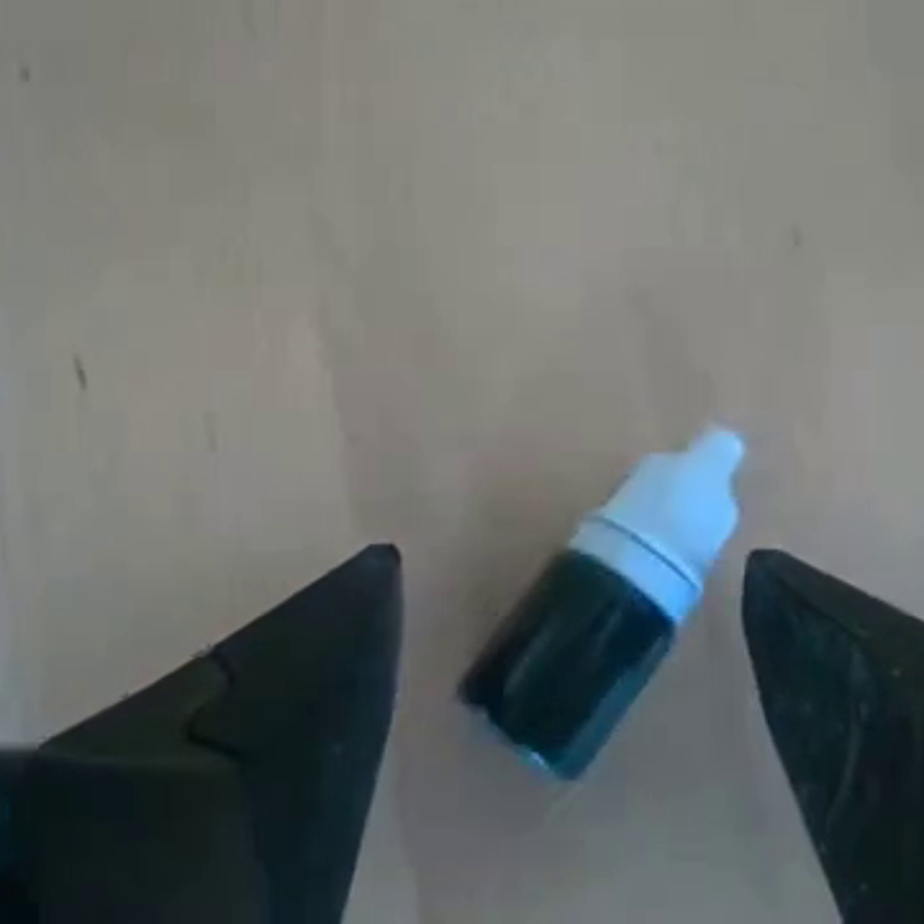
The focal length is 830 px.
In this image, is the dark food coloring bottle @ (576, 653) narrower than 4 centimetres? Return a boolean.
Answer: true
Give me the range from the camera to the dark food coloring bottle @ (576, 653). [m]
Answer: 0.10
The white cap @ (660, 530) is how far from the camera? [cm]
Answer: 10
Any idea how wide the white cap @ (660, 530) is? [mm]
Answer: 15
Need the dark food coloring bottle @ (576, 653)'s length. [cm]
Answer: 5
